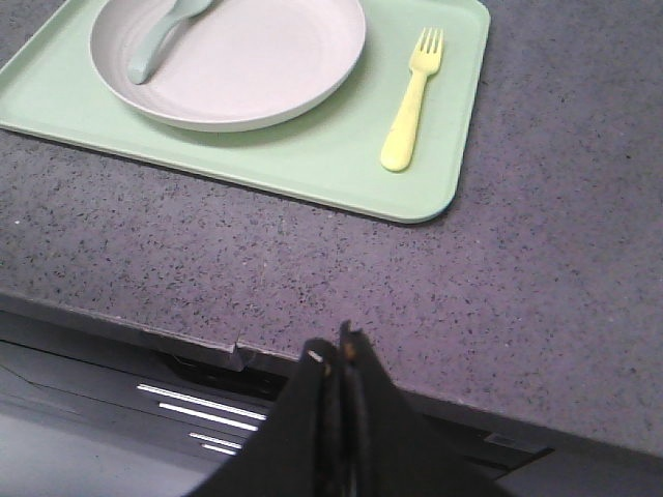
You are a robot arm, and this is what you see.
<question>I want to know how far the surface at [316, 297] is from the surface at [67, 247]. (in meters)</question>
<answer>0.17</answer>
<question>What's the distance from my viewpoint to the surface at [67, 247]? (in meters)</question>
<answer>0.34</answer>
<question>What's the depth of the surface at [510, 27] in this frame? (in meters)</question>
<answer>0.47</answer>
<question>Find the real distance, not the image one, between the surface at [159, 136] and the surface at [434, 283]. (in meters)</question>
<answer>0.23</answer>
